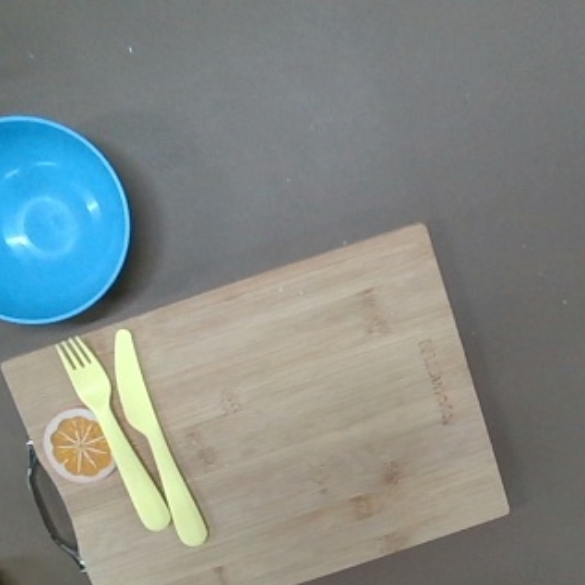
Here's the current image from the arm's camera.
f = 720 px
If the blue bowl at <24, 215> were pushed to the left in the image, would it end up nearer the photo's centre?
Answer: no
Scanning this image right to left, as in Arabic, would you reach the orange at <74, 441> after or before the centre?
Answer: after
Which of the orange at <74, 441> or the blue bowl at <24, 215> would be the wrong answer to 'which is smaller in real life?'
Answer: the blue bowl
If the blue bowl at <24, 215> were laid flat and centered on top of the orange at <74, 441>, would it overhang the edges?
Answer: yes
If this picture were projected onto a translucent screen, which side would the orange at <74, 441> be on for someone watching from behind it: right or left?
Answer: right
